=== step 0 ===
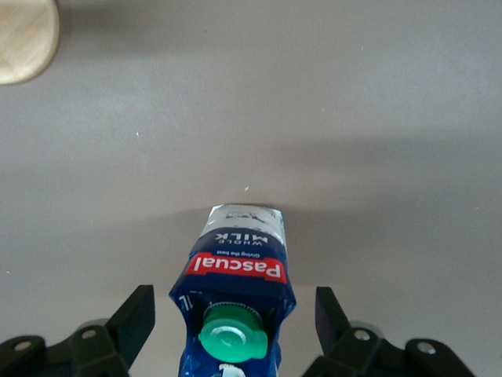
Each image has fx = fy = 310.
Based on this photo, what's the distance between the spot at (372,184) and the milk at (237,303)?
0.237 metres
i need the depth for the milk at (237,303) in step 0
0.154 metres
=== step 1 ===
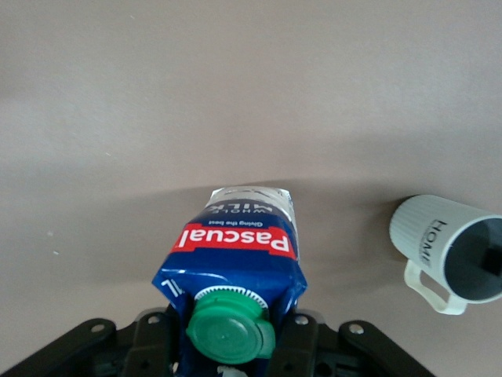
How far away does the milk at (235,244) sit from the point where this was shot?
0.136 metres
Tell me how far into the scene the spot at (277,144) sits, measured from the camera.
0.329 metres
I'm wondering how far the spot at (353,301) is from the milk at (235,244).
0.290 metres
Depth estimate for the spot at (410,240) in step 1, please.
0.315 metres
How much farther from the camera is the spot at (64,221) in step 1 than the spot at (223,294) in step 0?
0.182 metres
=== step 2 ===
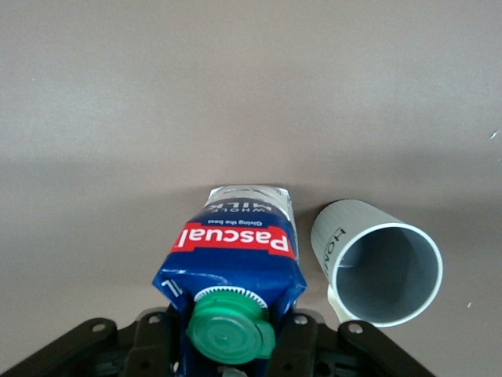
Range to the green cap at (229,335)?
0.117 metres
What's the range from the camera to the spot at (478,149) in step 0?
0.326 metres
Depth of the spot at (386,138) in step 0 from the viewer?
0.324 metres
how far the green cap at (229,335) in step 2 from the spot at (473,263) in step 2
0.321 metres
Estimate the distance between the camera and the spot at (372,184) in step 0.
0.335 metres
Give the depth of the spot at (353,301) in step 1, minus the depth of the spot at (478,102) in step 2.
0.079 metres
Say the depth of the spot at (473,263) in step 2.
0.323 metres
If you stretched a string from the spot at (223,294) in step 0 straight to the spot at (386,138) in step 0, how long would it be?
0.256 metres
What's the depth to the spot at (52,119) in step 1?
0.314 metres
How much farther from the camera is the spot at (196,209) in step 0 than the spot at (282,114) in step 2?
0.048 metres
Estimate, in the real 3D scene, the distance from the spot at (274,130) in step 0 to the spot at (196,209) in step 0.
0.122 metres
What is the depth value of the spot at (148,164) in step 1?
0.327 metres
